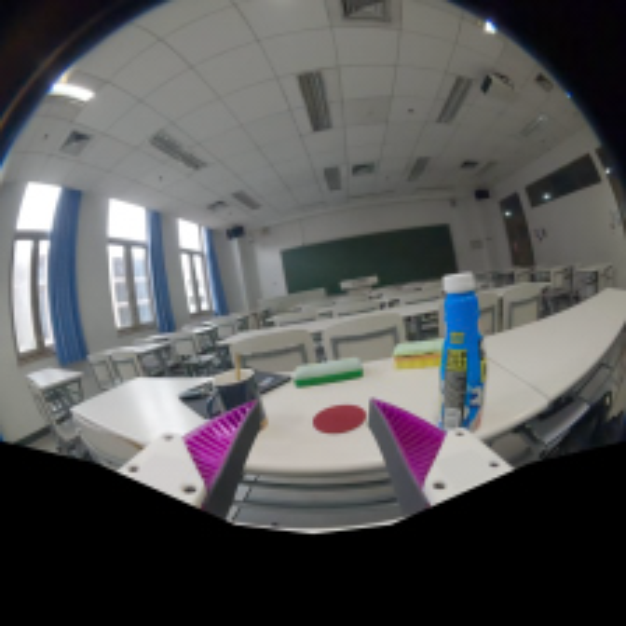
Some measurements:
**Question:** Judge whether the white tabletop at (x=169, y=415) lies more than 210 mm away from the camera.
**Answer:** Yes.

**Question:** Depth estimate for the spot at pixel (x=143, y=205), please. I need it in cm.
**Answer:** 314.2 cm.

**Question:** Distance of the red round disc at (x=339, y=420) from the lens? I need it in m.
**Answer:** 0.369 m.

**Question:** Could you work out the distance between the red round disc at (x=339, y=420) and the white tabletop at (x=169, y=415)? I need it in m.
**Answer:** 0.395 m.

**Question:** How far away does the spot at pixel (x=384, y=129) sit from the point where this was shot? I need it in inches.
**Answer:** 96.5 in.

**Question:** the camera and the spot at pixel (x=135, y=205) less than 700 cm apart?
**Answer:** Yes.

